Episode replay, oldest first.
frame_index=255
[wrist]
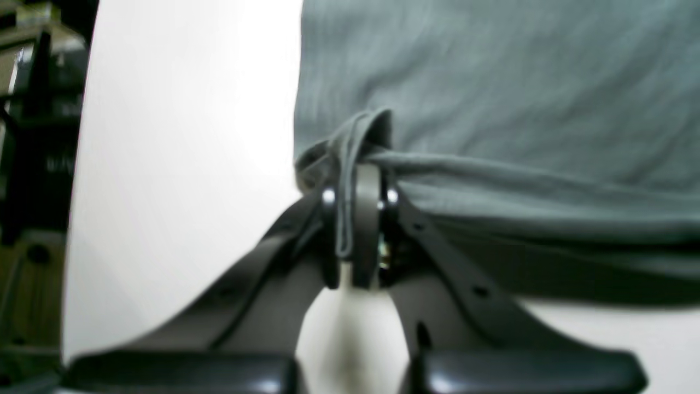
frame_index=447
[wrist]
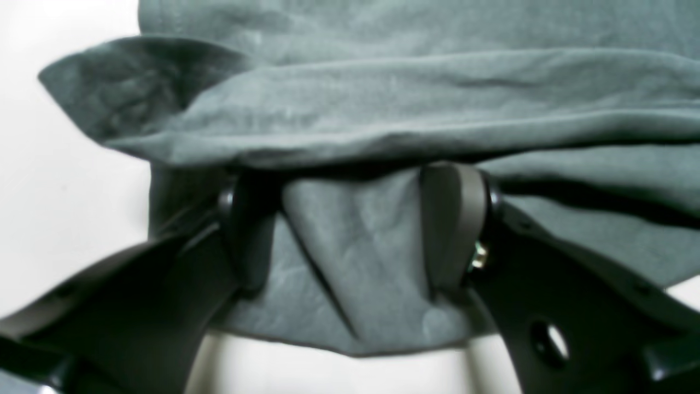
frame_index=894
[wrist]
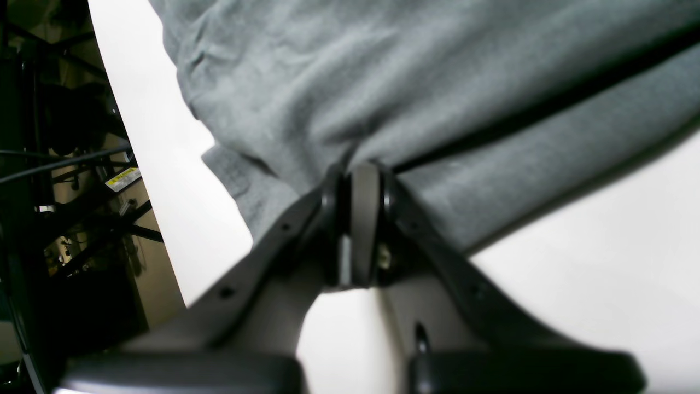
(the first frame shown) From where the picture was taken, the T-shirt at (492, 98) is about 17.5 cm away.
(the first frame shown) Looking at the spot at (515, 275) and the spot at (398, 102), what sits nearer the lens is the spot at (515, 275).
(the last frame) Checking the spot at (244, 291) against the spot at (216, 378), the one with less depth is the spot at (216, 378).
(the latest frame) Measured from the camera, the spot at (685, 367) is 8.5 cm away.
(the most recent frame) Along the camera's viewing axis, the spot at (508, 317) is 5.7 cm out.
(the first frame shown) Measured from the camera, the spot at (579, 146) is 16.3 cm away.
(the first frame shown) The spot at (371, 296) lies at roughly 18.3 cm from the camera.
